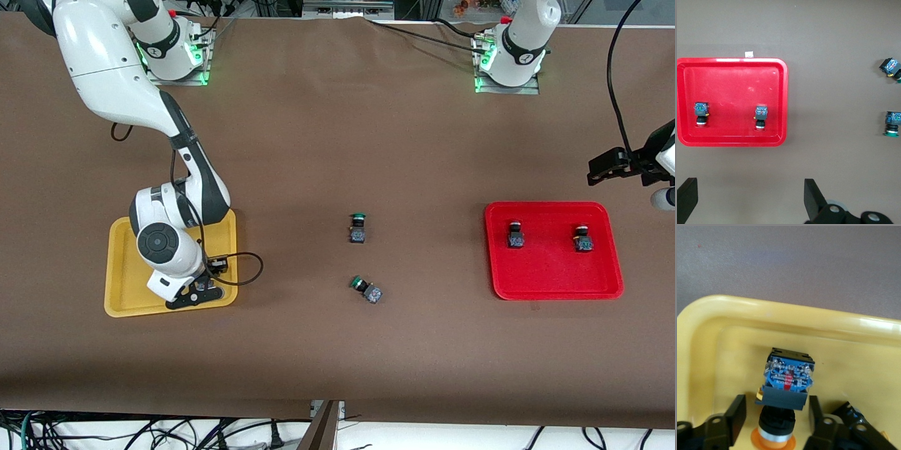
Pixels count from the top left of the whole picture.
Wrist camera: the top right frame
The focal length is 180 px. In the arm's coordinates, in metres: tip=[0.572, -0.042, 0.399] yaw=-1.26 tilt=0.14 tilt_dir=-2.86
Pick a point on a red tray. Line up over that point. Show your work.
Red tray: pixel (731, 61)
Spot straight below the gripper: (759, 106)
Gap right in the picture ≈ -0.075 m
Gap up in the picture ≈ 0.132 m
Picture right, in the arm's axes = (cos(yaw), sin(yaw)) = (cos(-1.26), sin(-1.26)) = (0.306, -0.952)
Picture up, in the arm's axes = (-sin(yaw), cos(yaw)) = (0.952, 0.306)
Move = gap right × picture right + gap up × picture up = -0.075 × (0.306, -0.952) + 0.132 × (0.952, 0.306) = (0.103, 0.112) m
New position = tip + move = (0.572, -0.042) + (0.103, 0.112) = (0.675, 0.070) m
Length of the move = √(0.103² + 0.112²) = 0.152 m
Already lined up (within 0.02 m)? 0.152 ≥ 0.02, so no
